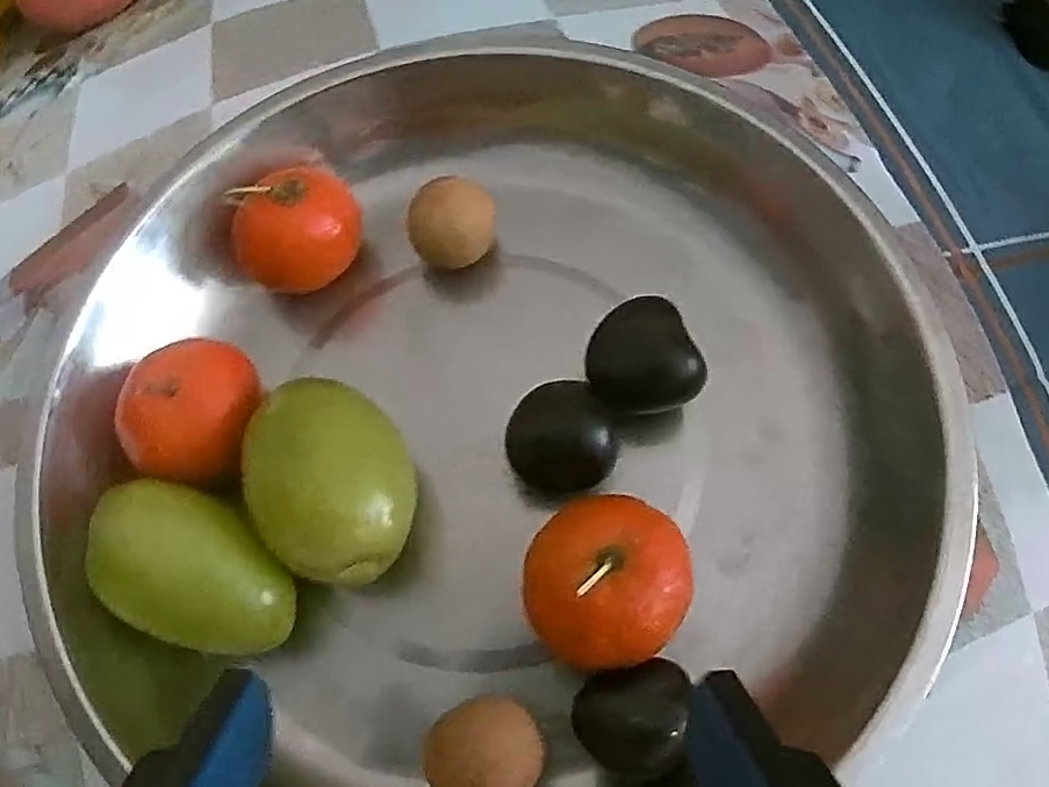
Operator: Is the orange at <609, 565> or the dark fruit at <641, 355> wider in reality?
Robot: The orange.
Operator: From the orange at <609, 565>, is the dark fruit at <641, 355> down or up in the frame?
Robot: Up.
